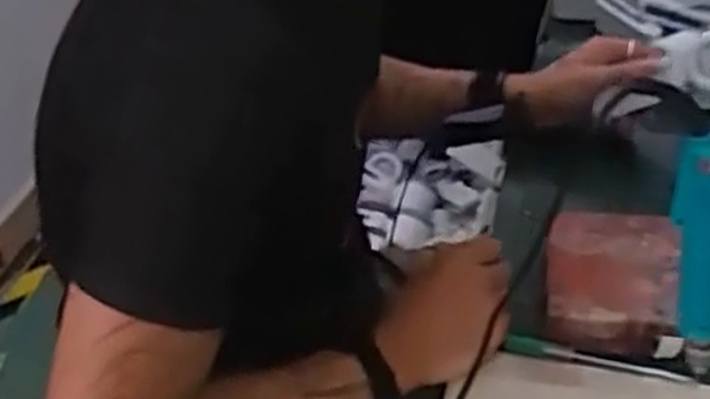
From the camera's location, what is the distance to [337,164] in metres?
0.677

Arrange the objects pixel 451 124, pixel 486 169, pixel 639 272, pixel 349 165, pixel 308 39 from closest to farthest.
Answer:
pixel 308 39
pixel 349 165
pixel 639 272
pixel 451 124
pixel 486 169

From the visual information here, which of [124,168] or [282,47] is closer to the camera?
[282,47]

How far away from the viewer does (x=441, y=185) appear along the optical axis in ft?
4.612

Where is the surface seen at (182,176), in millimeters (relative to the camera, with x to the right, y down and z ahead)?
(-117, -16, 691)

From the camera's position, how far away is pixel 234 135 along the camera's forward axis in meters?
0.668

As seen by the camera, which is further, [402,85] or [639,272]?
[402,85]

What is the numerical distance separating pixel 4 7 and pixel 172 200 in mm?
835

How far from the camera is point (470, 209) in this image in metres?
1.362

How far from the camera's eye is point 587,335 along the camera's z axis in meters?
0.758

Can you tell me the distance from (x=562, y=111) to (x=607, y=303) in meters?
0.258

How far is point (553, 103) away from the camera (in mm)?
943

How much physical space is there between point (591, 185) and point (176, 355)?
0.534 m

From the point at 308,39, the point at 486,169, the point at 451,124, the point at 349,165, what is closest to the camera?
the point at 308,39

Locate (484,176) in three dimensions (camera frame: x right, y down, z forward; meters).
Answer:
(0.192, -0.035, 1.434)

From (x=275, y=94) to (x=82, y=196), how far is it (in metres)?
0.184

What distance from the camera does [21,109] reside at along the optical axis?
144.1 centimetres

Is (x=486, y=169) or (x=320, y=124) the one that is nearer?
(x=320, y=124)

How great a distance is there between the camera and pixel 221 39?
642 millimetres

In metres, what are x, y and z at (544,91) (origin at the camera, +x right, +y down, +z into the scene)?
(0.185, -0.105, 0.941)

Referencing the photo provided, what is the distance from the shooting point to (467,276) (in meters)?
0.783

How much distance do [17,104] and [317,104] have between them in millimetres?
936

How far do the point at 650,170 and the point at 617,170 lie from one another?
0.112ft
